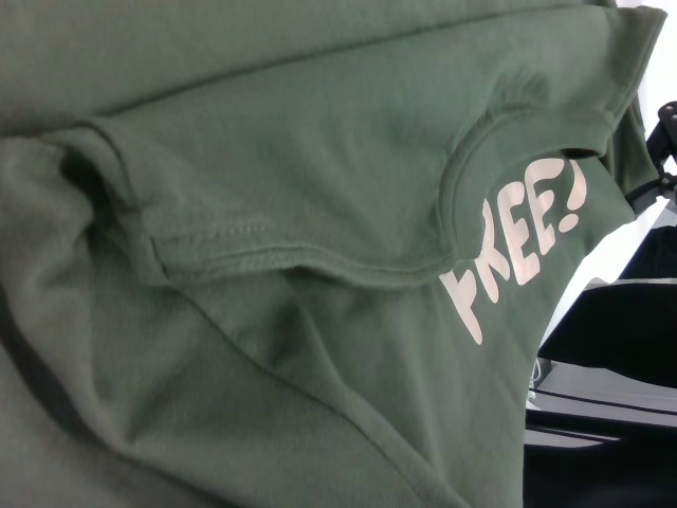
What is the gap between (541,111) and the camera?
0.394 m

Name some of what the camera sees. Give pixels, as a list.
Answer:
- shirt (266, 212)
